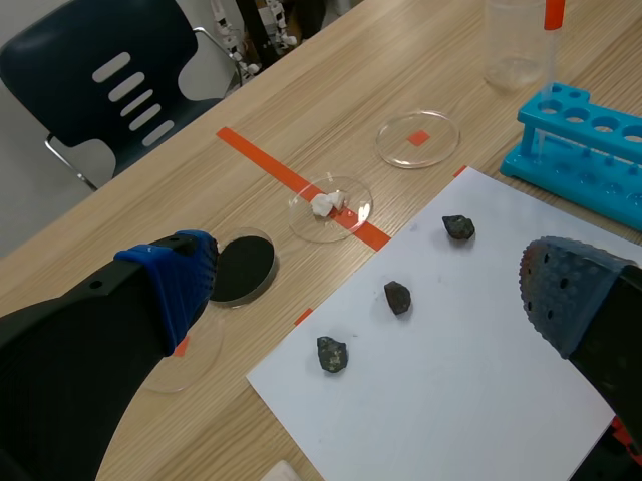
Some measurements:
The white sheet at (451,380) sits 28.7 centimetres from the camera.
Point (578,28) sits 48.2 centimetres from the camera.
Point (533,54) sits 42.0 centimetres from the camera.
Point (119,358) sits 7.9 centimetres from the camera.
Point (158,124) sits 114.6 centimetres from the camera.
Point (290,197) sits 44.0 centimetres from the camera.
